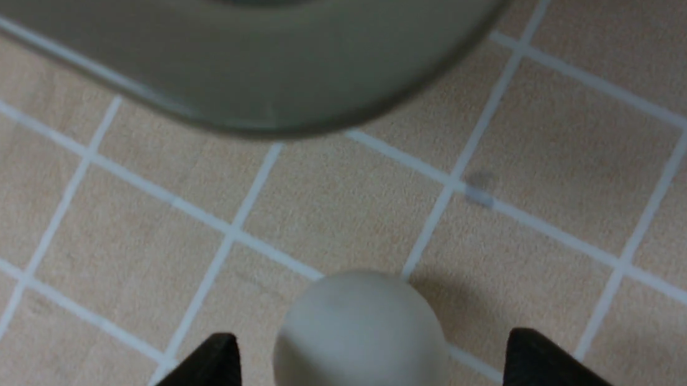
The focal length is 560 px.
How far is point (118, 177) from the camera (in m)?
0.162
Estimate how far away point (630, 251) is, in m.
0.147
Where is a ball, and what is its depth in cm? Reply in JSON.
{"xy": [359, 351], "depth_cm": 11.5}
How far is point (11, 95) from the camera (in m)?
0.168
